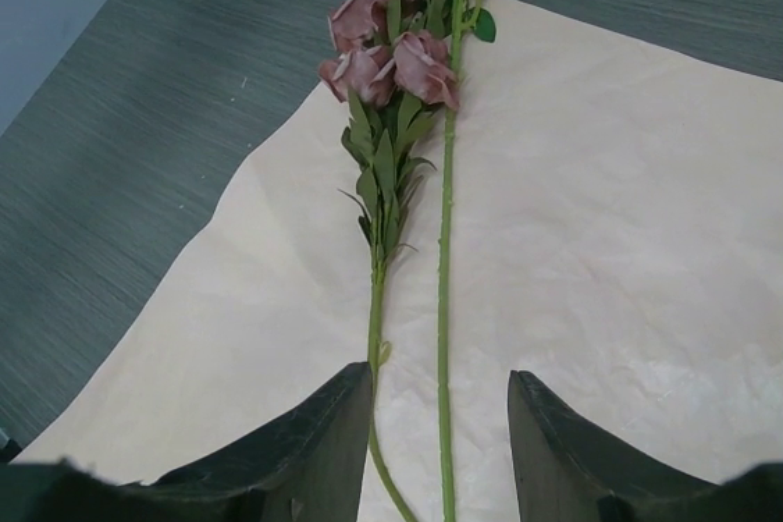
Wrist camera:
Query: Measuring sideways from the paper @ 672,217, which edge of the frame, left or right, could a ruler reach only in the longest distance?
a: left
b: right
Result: a
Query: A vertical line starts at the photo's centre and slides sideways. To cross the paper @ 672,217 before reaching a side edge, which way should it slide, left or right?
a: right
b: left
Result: a
